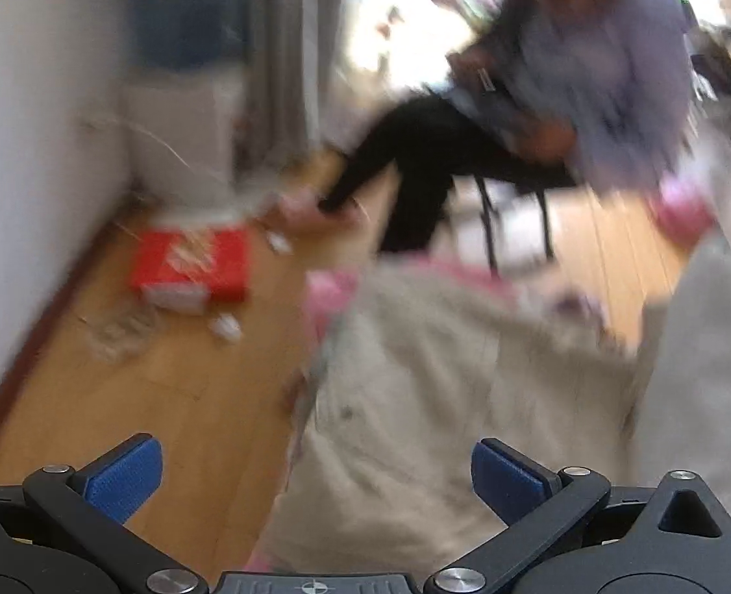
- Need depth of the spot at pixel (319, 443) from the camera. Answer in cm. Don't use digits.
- Twenty-six centimetres
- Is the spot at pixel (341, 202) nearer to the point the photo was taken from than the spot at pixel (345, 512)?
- No
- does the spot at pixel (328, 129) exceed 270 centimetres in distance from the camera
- No
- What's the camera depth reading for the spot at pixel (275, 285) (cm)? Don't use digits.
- One hundred two centimetres
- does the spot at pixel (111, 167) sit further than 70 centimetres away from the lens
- Yes
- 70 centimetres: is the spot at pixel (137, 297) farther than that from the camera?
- Yes
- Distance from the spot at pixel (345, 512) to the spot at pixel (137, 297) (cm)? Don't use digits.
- Eighty-five centimetres
